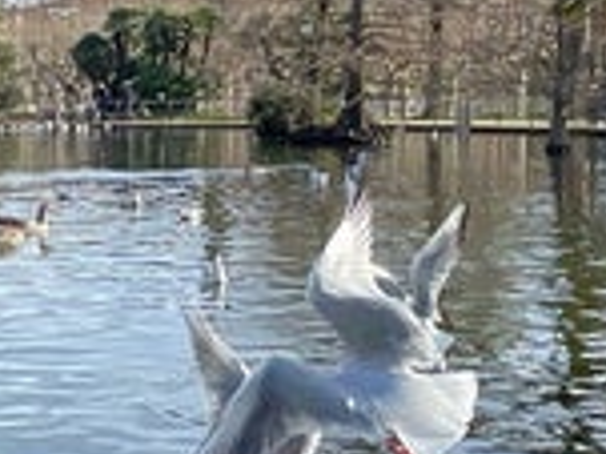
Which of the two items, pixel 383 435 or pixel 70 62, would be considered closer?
pixel 383 435

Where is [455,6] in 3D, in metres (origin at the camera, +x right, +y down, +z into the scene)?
(4.19, -6.19, 47.83)

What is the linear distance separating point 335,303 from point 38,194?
20.5 m

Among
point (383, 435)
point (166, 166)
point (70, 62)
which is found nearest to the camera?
point (383, 435)

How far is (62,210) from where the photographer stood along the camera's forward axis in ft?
74.9

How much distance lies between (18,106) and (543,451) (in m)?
67.4

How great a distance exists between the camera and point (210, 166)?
1360 inches

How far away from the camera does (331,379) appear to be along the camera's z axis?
6236mm

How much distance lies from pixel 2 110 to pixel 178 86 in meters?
8.11

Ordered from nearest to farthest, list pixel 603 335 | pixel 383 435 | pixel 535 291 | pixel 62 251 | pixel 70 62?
pixel 383 435 → pixel 603 335 → pixel 535 291 → pixel 62 251 → pixel 70 62

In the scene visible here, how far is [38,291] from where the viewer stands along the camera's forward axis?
1414cm

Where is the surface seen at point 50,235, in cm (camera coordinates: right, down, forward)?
(-289, 9, 1900)

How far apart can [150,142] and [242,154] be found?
9899 millimetres

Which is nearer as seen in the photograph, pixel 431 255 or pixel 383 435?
pixel 383 435

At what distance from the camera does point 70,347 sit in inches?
444

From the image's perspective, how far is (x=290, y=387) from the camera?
6.19 metres

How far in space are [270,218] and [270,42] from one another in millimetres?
28276

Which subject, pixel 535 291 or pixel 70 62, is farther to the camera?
pixel 70 62

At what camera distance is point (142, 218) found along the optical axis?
21.5 meters

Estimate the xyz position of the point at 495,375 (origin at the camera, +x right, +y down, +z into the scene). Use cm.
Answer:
(114, 89, 1032)

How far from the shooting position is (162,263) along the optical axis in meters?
16.3

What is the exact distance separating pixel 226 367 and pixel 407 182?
22.1m

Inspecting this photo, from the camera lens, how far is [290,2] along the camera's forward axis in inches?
1932
